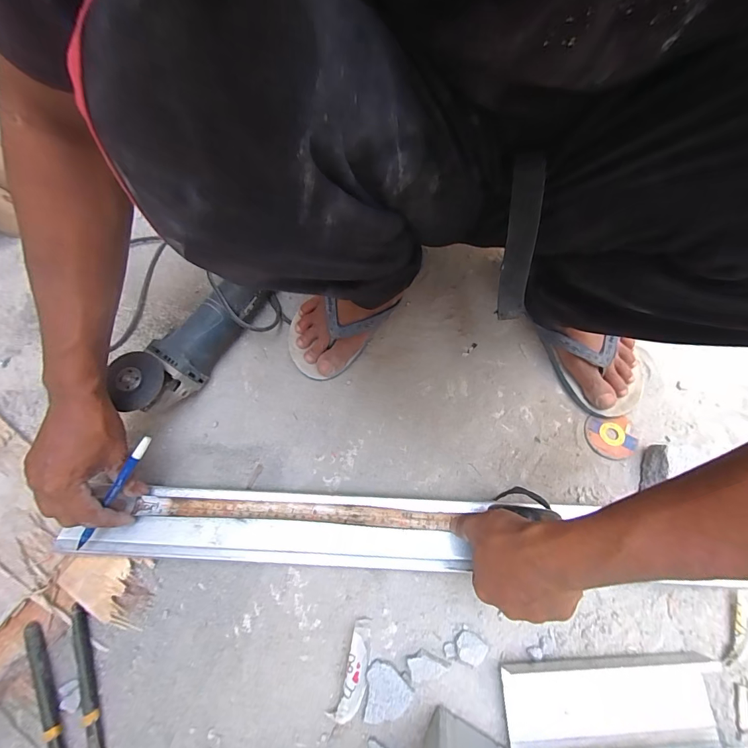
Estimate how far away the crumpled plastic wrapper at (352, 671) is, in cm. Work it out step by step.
Opposite edges: (370, 620), (338, 724)
True span across the view ≈ 11.5 cm
Span in pixels = √((370 − 338)² + (724 − 620)²) = 109 px
Focal length ≈ 380 px
Distance from the camera = focal length × true span / span in pixels = 380 × 11.5 / 109 = 40.1 cm
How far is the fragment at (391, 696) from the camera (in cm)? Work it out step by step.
Opposite edges: (379, 659), (379, 724)
True span across the view ≈ 6.8 cm
Span in pixels = 724 − 659 = 65 px
Distance from the camera = focal length × true span / span in pixels = 380 × 6.8 / 65 = 39.8 cm
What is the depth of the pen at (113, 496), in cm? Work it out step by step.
Opposite edges: (148, 436), (79, 550)
True span across the view ≈ 14.1 cm
Span in pixels = √((148 − 79)² + (550 − 436)²) = 133 px
Distance from the camera = focal length × true span / span in pixels = 380 × 14.1 / 133 = 40.3 cm
